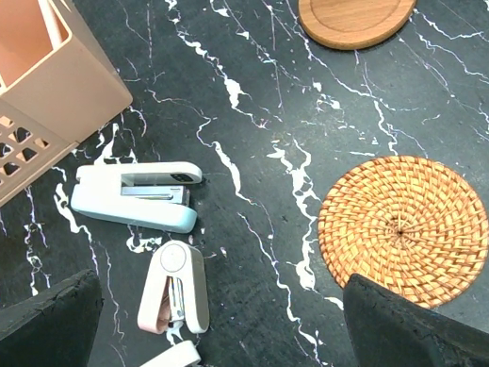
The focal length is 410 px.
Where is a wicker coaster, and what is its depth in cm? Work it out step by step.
Location: (402, 221)
Edges: (322, 207), (487, 248)
Span in the image = sqrt((487 - 322)^2 + (248 - 207)^2) = 170 px
Physical span: about 10.6 cm
Depth = focal length * physical span / span in the image = 410 * 10.6 / 170 = 25.6 cm
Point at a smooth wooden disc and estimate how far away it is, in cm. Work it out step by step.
Location: (350, 24)
Edges: (302, 25), (402, 25)
Span in the image = 402 - 302 = 100 px
Physical span: about 7.4 cm
Depth = focal length * physical span / span in the image = 410 * 7.4 / 100 = 30.3 cm
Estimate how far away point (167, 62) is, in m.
0.36
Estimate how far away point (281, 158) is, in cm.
31.1
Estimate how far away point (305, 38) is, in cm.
32.8
